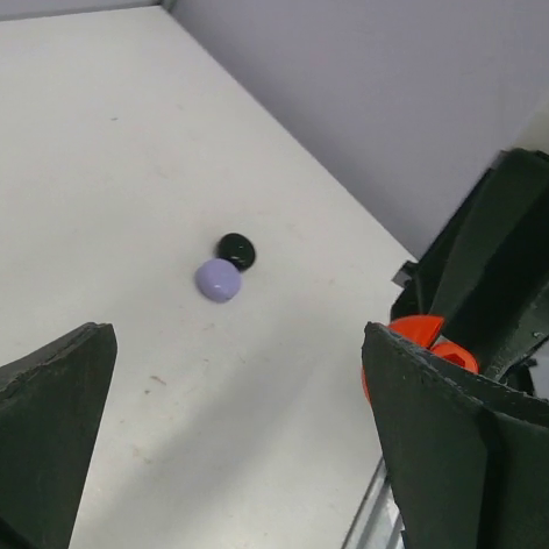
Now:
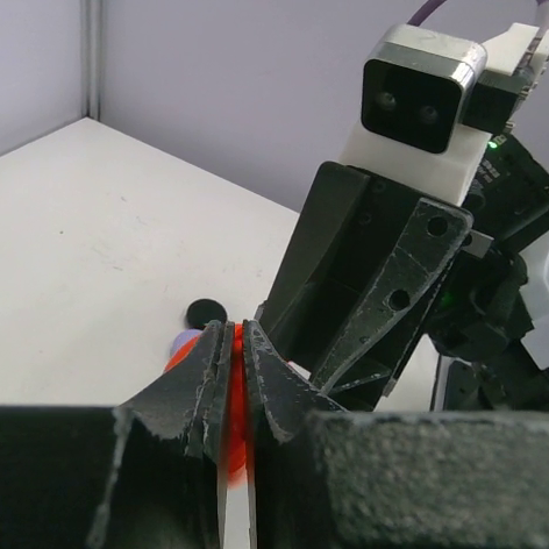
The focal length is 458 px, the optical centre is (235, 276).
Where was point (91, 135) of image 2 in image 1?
[159, 27]
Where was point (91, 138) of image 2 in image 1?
[158, 30]
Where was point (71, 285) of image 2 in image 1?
[114, 178]
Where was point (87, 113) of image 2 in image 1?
[160, 1]
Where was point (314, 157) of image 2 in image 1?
[374, 131]
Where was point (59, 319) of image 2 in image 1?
[98, 208]
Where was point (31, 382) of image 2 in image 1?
[61, 262]
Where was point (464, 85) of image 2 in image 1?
out of view
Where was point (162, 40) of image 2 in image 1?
out of view
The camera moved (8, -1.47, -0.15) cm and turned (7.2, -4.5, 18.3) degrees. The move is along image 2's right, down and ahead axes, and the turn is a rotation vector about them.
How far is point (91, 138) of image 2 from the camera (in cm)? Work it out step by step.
Same point in image 1: (158, 30)
Lens distortion: small
With the camera's turn undone = (158, 30) rotated by (-7.2, 4.5, -18.3) degrees = (138, 130)
Disparity in x = 138 - 91 = 47 px
Pixels from centre = 138 - 235 = -97 px
Depth = (focal length × move right - pixels from centre × move ahead) / disparity = (458 × 8 - (-97) × (-0.15)) / 47 = (3664 - 14.55) / 47 = 3649.45 / 47 = 77.6 cm
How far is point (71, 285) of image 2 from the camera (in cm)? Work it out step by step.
Same point in image 1: (114, 178)
Lens distortion: small
With the camera's turn undone = (114, 178) rotated by (-7.2, 4.5, -18.3) degrees = (138, 273)
Disparity in x = 138 - 71 = 67 px
Pixels from centre = 138 - 235 = -97 px
Depth = (focal length × move right - pixels from centre × move ahead) / disparity = (458 × 8 - (-97) × (-0.15)) / 67 = (3664 - 14.55) / 67 = 3649.45 / 67 = 54.5 cm
